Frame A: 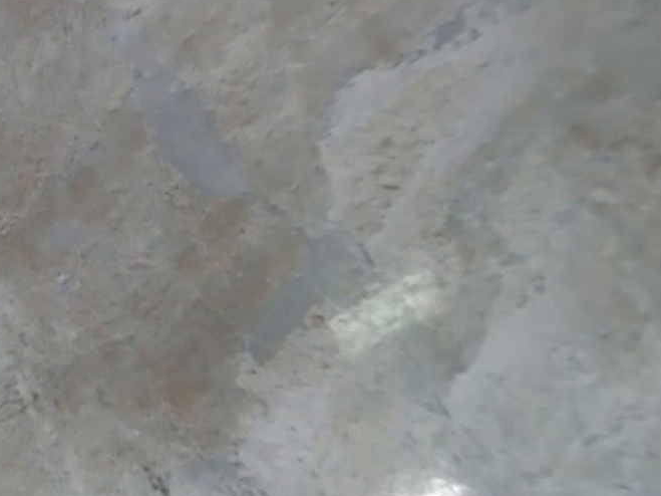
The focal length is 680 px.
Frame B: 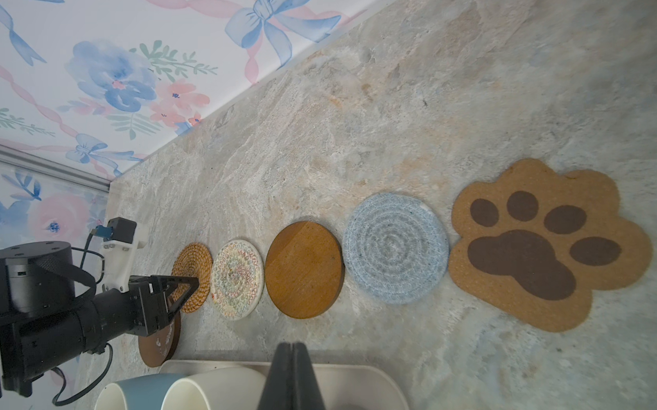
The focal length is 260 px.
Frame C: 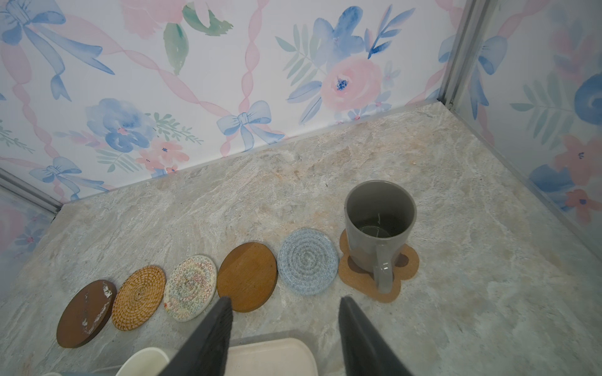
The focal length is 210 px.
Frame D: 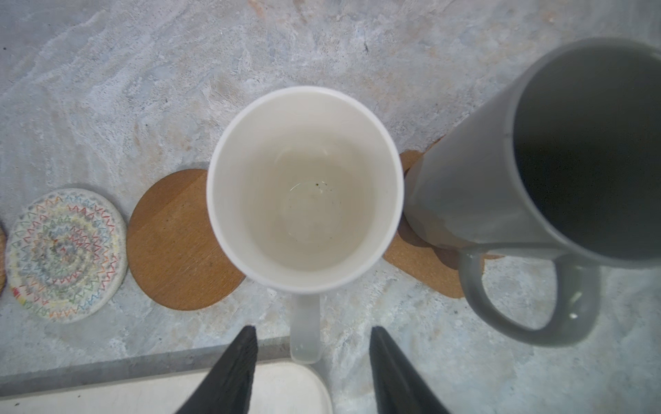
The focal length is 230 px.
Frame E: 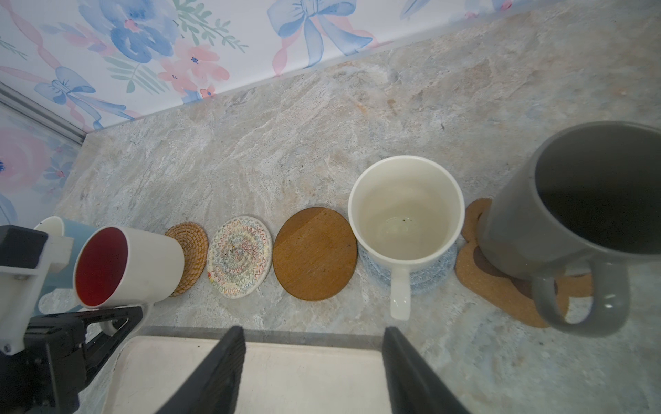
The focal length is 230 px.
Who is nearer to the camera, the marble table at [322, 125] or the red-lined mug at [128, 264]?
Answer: the red-lined mug
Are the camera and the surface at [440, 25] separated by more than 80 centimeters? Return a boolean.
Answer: false
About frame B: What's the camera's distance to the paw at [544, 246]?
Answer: approximately 23.2 centimeters
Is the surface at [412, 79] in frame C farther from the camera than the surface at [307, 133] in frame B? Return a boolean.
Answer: true
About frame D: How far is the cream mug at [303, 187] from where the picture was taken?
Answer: approximately 19.7 centimeters
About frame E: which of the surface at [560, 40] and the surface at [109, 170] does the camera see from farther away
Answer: the surface at [109, 170]
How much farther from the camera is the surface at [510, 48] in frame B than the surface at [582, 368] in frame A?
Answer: 15.2 centimeters
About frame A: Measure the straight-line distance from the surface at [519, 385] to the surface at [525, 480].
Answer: approximately 1.6 centimeters
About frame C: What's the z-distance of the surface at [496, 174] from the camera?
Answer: approximately 36.3 centimeters
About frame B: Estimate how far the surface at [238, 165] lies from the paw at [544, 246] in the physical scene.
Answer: approximately 39.0 centimeters
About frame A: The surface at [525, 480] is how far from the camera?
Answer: approximately 13.8 centimeters
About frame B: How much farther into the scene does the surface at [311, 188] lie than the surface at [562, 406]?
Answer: approximately 14.2 centimeters
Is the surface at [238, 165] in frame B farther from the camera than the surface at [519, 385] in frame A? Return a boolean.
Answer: true
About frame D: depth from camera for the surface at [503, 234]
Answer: approximately 10.1 centimeters
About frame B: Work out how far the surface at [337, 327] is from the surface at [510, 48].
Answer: approximately 31.6 centimeters
